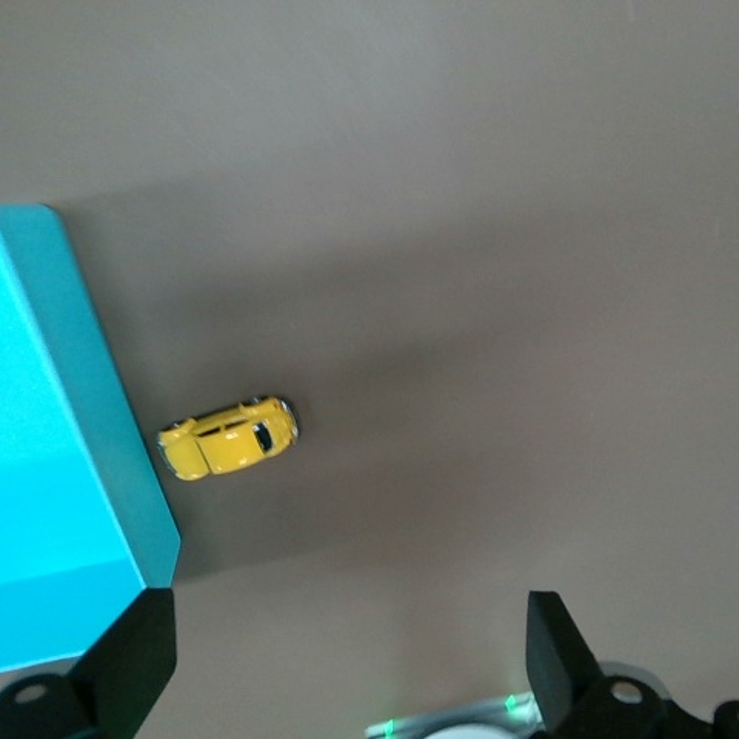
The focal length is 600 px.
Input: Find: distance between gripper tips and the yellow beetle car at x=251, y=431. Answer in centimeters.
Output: Roughly 31.6 centimeters.
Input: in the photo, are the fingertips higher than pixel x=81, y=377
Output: No.
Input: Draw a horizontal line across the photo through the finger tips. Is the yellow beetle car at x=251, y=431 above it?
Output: Yes.
